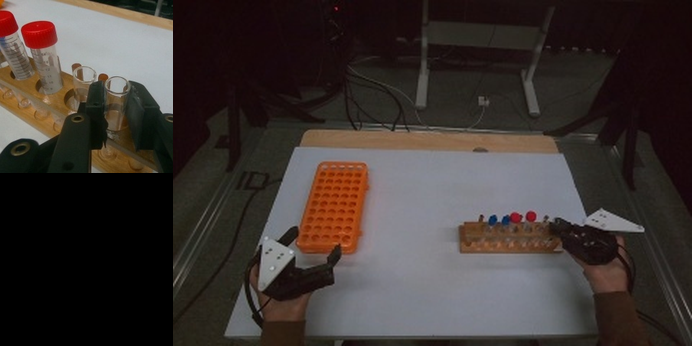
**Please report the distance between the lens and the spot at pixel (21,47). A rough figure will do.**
about 13 centimetres

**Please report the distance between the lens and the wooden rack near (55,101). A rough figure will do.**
about 12 centimetres

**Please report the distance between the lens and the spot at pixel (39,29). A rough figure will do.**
about 10 centimetres

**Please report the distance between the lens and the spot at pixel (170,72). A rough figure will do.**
about 25 centimetres

